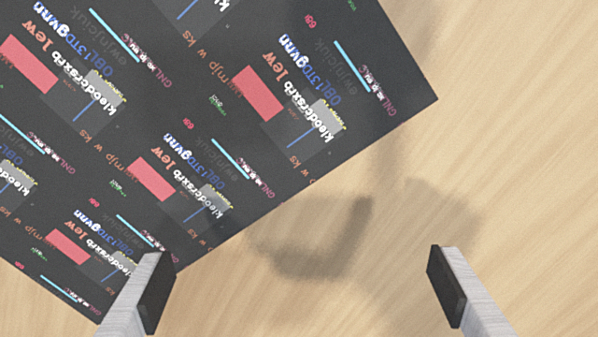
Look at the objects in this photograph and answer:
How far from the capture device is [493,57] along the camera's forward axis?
0.144 metres

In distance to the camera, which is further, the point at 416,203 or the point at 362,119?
the point at 416,203

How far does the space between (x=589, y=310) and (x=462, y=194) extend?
4.61 inches

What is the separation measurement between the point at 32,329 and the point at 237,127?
21.3 centimetres

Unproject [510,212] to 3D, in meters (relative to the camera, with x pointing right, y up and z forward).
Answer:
(0.107, -0.022, 0.177)

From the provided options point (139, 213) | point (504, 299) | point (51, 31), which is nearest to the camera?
point (51, 31)

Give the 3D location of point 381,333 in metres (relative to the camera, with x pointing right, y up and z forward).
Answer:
(0.052, -0.103, 0.218)

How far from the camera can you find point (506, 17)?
0.452ft

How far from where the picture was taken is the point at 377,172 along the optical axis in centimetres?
16.9

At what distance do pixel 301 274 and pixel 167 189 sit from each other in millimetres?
92

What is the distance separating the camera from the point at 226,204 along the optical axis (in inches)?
5.96

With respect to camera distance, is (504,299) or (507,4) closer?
(507,4)

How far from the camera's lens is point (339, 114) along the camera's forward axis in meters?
0.132

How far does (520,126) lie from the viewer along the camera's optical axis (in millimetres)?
157

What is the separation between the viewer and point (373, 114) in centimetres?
13.2

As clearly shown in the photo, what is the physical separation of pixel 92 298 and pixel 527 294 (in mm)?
237

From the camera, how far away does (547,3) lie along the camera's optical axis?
0.443 feet
